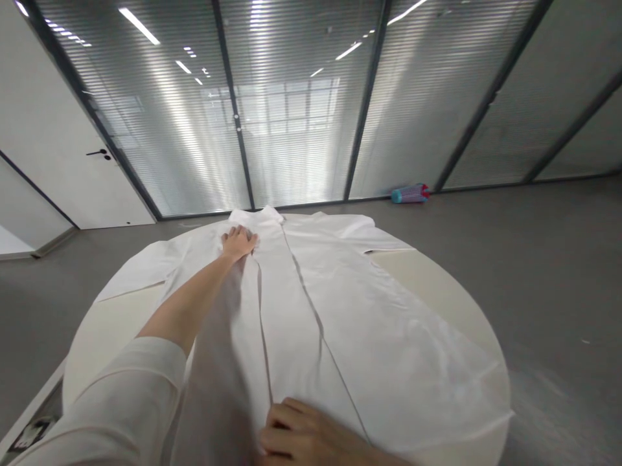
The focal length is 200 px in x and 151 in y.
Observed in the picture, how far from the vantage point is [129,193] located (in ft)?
5.541

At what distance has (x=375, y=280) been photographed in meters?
0.490

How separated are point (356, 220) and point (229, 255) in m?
0.423

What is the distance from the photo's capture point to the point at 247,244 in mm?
533

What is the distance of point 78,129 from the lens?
4.026 feet

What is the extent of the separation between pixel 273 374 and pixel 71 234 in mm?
3069

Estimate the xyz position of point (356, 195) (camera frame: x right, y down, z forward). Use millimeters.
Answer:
(481, -558, 2485)

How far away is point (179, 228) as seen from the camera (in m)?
1.901

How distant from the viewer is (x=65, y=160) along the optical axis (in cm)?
134.9

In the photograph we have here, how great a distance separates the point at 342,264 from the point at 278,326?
246mm

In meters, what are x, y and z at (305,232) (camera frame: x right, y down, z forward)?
(-0.020, -0.003, 0.639)

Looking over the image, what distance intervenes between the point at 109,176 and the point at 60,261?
4.020 ft

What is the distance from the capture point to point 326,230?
0.647 m

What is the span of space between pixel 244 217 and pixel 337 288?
42.6cm

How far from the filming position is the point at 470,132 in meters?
2.695

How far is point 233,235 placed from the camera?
21.10 inches

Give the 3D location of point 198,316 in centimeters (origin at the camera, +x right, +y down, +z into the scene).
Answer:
(-16.5, 16.6, 27.7)
